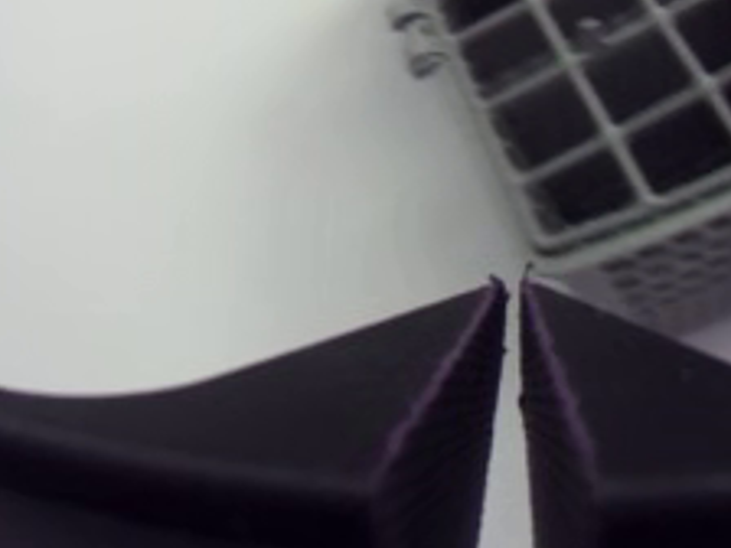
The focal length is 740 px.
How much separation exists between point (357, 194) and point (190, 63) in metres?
0.12

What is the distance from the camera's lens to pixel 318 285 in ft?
0.92

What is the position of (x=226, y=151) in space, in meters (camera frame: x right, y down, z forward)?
(-0.062, -0.051, 0.319)

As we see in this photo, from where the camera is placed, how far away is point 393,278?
26.7cm

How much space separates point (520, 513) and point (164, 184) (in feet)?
0.68

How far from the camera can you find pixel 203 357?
0.29 m

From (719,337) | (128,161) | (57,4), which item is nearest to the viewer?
(719,337)

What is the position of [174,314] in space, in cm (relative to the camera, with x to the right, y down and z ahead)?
(-8.0, 1.9, 30.6)

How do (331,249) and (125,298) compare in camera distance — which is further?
(125,298)

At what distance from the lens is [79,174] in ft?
1.17

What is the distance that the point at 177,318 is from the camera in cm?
30.5

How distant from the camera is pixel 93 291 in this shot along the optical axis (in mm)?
330

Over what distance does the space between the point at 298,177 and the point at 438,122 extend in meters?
0.06

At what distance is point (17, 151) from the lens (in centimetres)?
38.9

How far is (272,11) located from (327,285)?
0.462ft

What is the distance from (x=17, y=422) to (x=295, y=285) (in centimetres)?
23.6

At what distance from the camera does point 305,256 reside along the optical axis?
28.6 centimetres

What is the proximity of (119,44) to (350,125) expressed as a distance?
0.545 ft

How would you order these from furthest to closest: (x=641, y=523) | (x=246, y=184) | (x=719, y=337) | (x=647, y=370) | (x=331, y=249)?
1. (x=246, y=184)
2. (x=331, y=249)
3. (x=719, y=337)
4. (x=647, y=370)
5. (x=641, y=523)

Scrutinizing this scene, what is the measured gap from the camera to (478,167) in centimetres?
26.4

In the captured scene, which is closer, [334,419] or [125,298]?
[334,419]

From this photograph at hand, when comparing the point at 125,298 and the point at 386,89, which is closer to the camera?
the point at 386,89

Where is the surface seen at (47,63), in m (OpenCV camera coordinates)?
(-0.195, -0.113, 0.402)
